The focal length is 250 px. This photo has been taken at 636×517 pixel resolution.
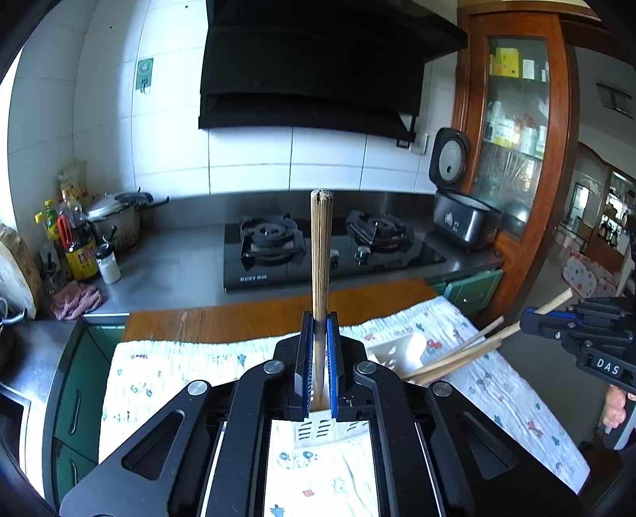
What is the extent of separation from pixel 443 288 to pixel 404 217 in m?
0.505

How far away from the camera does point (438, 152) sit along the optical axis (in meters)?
0.920

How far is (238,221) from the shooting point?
0.955 m

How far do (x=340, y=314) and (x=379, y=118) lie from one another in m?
0.815

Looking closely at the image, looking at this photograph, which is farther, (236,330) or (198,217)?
(198,217)

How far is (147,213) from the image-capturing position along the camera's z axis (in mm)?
794

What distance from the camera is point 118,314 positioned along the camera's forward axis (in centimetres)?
43.7

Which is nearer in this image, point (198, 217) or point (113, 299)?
point (113, 299)

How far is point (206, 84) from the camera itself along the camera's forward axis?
598 millimetres

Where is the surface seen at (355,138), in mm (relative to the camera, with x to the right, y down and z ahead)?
(150, -508, 965)

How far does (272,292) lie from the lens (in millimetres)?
595

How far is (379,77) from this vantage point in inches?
29.90

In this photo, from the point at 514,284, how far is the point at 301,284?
0.959 m

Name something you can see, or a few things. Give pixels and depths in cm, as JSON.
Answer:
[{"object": "wooden chopstick", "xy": [320, 258], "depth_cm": 9.9}, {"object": "wooden cabinet", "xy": [512, 159], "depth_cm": 82.3}, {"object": "white utensil caddy", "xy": [401, 348], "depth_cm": 29.7}]

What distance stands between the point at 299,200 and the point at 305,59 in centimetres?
57.8

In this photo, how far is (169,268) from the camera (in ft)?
2.062

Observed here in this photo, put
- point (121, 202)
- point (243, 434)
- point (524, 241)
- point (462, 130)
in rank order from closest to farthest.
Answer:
point (243, 434) < point (121, 202) < point (524, 241) < point (462, 130)

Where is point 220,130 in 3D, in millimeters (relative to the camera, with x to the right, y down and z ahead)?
(-376, -474, 778)
